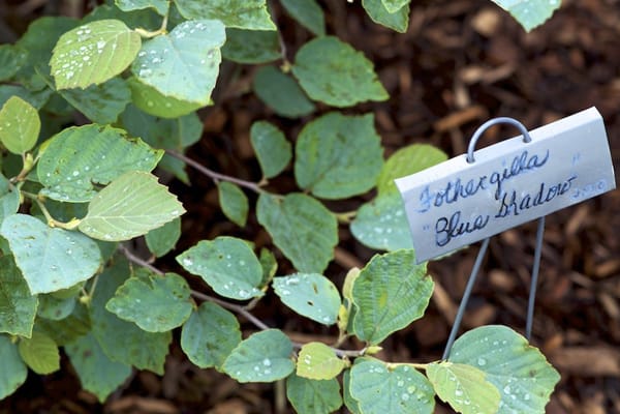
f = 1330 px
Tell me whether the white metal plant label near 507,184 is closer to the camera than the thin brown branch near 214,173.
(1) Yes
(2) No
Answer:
1
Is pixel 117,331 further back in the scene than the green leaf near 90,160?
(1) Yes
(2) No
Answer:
1
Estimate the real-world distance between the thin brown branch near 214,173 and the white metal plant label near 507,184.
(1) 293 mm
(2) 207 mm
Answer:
2
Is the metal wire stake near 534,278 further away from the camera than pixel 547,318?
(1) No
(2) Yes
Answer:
1
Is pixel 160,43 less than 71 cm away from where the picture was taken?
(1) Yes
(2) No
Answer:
1
